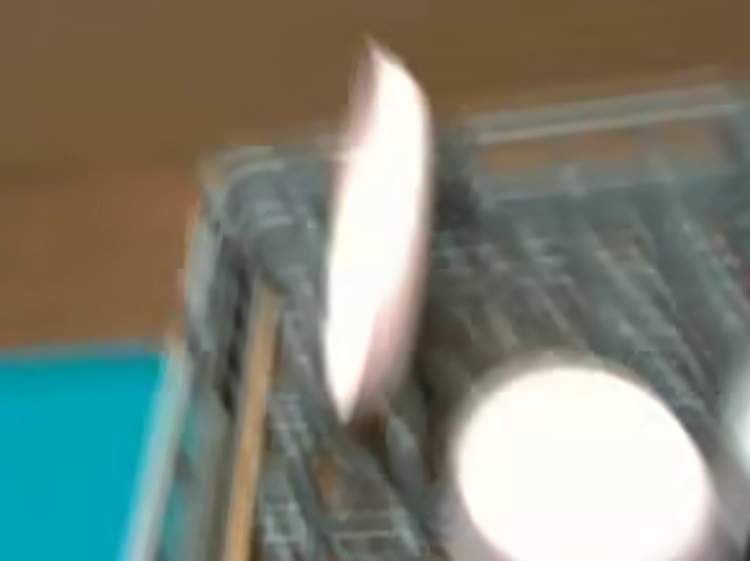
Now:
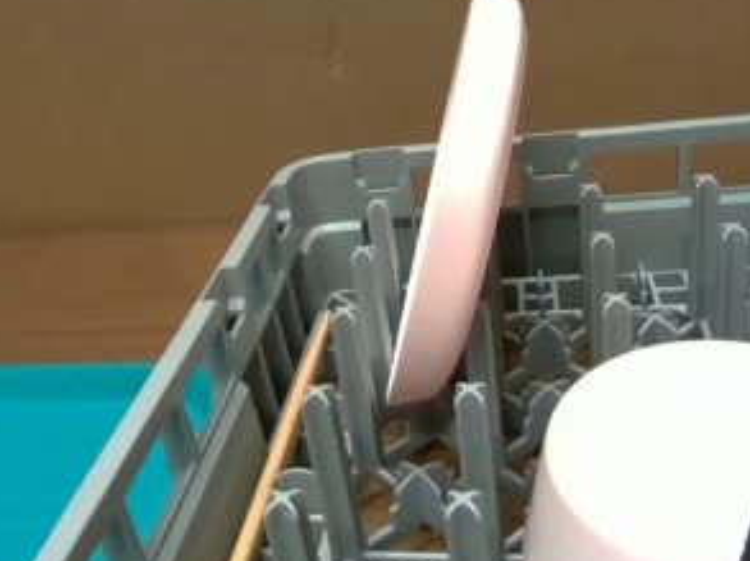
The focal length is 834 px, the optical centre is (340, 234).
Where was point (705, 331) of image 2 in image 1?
[579, 302]
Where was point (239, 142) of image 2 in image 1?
[162, 101]
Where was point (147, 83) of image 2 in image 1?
[65, 52]
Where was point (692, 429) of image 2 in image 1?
[562, 470]
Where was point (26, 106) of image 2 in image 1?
out of view
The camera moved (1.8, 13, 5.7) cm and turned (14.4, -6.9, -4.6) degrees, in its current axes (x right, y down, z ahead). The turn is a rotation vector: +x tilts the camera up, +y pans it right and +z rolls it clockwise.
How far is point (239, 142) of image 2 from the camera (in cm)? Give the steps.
In image 1: (162, 101)
Lens distortion: small
With the camera's turn undone = (162, 101) rotated by (-14.4, 6.9, 4.6) degrees = (269, 303)
Disparity in y = 303 − 142 = 161 px
Pixels from centre = 303 − 234 = 69 px
Depth = (focal length × move down − pixels from centre × move ahead) / disparity = (834 × 13 − 69 × 5.7) / 161 = (10842 − 393.3) / 161 = 10448.7 / 161 = 64.9 cm
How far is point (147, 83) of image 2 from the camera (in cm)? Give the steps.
In image 1: (65, 52)
Lens distortion: small
With the camera's turn undone = (65, 52) rotated by (-14.4, 6.9, 4.6) degrees = (185, 250)
Disparity in y = 250 − 83 = 167 px
Pixels from centre = 250 − 234 = 16 px
Depth = (focal length × move down − pixels from centre × move ahead) / disparity = (834 × 13 − 16 × 5.7) / 167 = (10842 − 91.2) / 167 = 10750.8 / 167 = 64.4 cm
